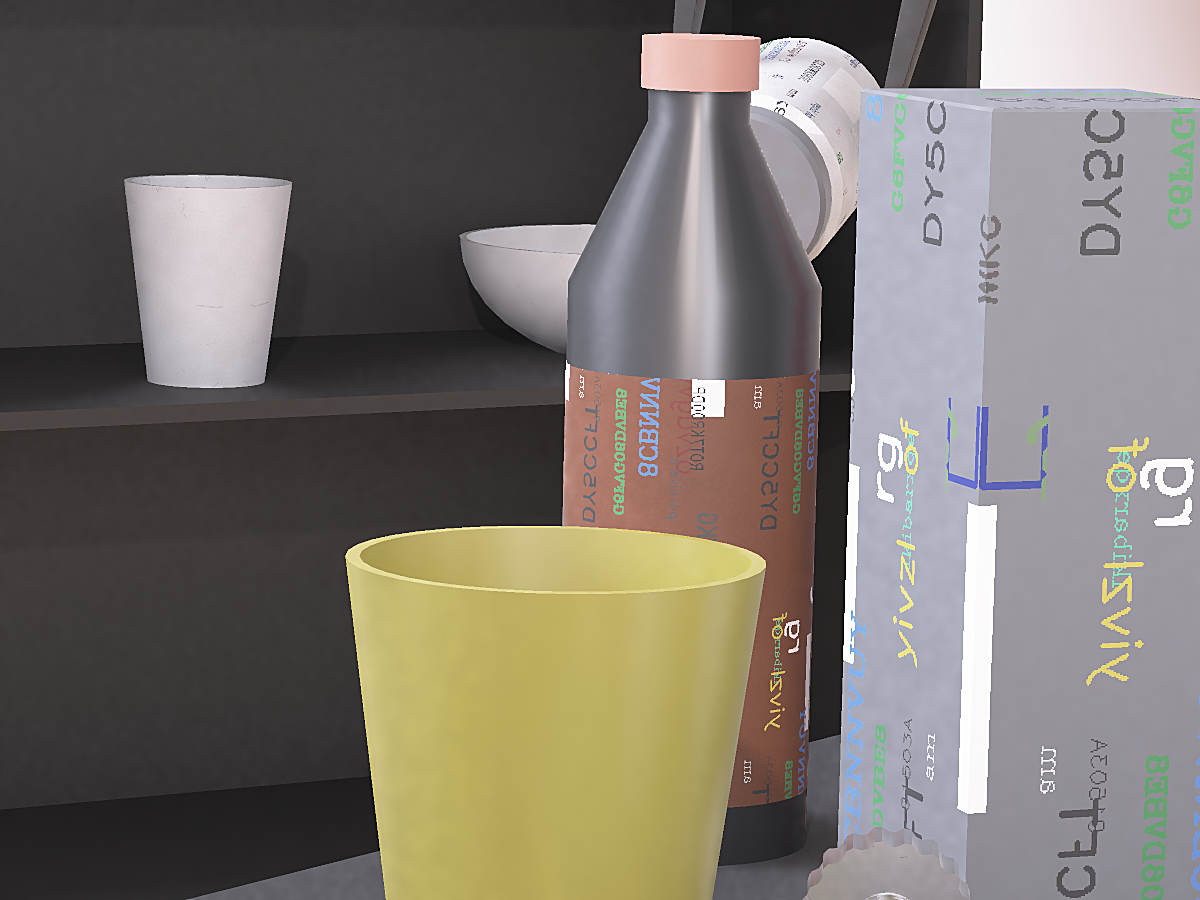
**Question:** Which of the point at (x=684, y=22) and the point at (x=1120, y=517) is the camera farther from?
**Answer:** The point at (x=684, y=22)

**Question:** the camera and the point at (x=1125, y=422) less than 50 centimetres apart? Reply YES or NO.
**Answer:** NO

**Question:** Not the pixel distance, the real one: how far is the point at (x=1120, y=517) from the bottle at (x=708, y=390)? A rough figure will do. Don't use digits.
**Answer:** Twelve centimetres

**Question:** Roughly how far is the point at (x=1164, y=501) from the point at (x=684, y=22) in the actual scene? A rough figure will do. Don't use digits.
**Answer:** Eighty-seven centimetres

**Question:** At what distance from the camera does the bottle at (x=708, y=390) appear? A rough figure will do. Don't use digits.
**Answer:** One hundred fifteen centimetres

**Question:** depth of the point at (x=937, y=705)
A rough figure will do. Don't use digits.
**Answer:** One hundred eight centimetres

**Question:** I'm checking: the point at (x=769, y=336) further than 270 centimetres from the camera? Reply YES or NO.
**Answer:** NO

